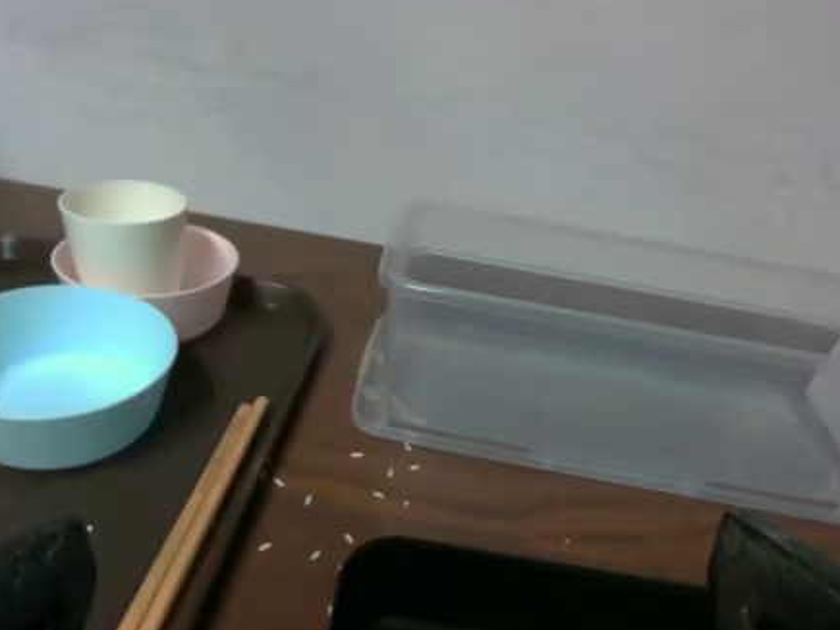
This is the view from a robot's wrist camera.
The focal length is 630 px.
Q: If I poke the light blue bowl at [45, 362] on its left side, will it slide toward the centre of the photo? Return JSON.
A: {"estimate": "yes"}
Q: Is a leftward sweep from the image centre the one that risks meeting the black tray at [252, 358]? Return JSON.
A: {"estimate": "yes"}
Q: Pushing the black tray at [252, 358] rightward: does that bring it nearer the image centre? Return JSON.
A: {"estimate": "yes"}
